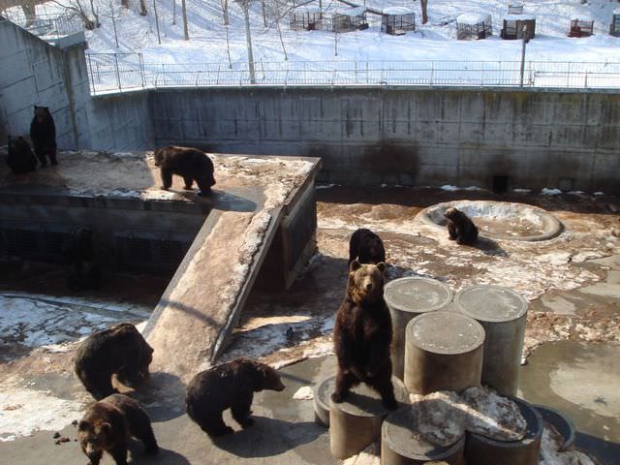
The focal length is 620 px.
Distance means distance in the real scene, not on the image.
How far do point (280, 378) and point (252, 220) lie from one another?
4.19m

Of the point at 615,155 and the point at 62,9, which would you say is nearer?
the point at 615,155

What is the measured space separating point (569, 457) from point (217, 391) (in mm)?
4056

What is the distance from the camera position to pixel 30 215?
46.0 ft

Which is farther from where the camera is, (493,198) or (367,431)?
(493,198)

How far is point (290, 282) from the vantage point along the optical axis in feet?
43.8

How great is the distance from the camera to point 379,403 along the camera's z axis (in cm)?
677

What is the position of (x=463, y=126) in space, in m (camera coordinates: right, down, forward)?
(5.16, -3.56, 20.86)

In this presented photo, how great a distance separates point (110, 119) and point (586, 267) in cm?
1539

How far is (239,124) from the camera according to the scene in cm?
2297

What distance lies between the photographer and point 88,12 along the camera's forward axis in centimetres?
4762

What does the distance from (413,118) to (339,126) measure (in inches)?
103

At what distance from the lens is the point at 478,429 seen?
625cm

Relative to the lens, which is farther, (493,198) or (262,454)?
(493,198)

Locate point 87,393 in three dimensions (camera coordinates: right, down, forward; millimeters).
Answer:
(-3144, 2281, 8781)

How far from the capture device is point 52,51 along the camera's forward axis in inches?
708

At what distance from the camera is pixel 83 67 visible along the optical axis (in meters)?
19.5

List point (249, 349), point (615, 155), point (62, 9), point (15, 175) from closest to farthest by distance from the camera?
point (249, 349), point (15, 175), point (615, 155), point (62, 9)

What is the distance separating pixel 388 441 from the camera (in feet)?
20.2

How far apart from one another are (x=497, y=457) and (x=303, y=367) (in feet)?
12.5

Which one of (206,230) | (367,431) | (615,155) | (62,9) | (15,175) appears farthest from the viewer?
(62,9)

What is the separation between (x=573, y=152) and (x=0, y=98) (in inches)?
670

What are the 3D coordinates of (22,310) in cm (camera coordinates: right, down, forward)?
(-553, 150, 1196)
